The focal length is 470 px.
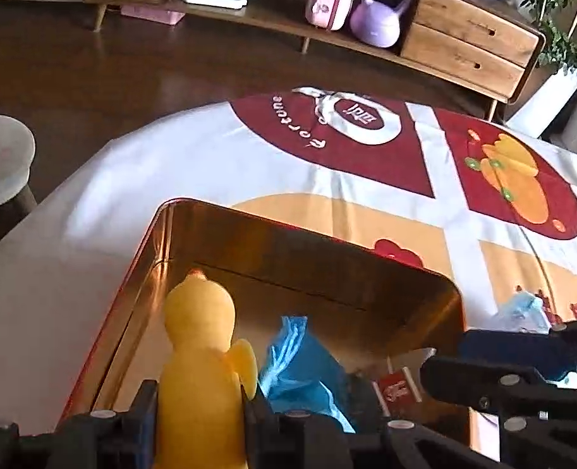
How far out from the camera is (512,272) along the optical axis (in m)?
0.399

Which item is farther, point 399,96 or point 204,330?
point 399,96

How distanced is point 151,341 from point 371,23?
1.563 meters

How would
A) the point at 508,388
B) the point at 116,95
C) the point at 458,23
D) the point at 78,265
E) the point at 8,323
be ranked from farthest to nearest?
1. the point at 458,23
2. the point at 116,95
3. the point at 78,265
4. the point at 8,323
5. the point at 508,388

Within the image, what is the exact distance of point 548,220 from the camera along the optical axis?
48.7 centimetres

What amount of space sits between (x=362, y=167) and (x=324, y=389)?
0.271 meters

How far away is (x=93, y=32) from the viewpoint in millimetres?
1562

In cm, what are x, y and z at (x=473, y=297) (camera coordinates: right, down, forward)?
(15.2, 4.7, 36.1)

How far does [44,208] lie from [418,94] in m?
1.648

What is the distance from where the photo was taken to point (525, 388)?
0.437 feet

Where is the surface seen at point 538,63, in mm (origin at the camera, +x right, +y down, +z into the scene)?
(997, -669, 1574)

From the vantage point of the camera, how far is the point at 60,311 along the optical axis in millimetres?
259

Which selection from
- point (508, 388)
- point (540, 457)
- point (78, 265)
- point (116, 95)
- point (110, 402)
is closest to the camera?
point (540, 457)

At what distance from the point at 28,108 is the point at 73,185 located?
108.8 cm

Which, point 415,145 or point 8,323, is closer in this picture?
point 8,323

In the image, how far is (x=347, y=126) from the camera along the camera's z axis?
48.0 centimetres

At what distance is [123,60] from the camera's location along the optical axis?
4.798 ft

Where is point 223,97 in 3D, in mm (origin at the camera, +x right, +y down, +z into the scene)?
(-190, -429, 1422)

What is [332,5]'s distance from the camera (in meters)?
1.507

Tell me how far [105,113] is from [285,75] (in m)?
0.658

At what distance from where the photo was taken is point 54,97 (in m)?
1.248

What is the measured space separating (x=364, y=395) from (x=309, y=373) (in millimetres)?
32
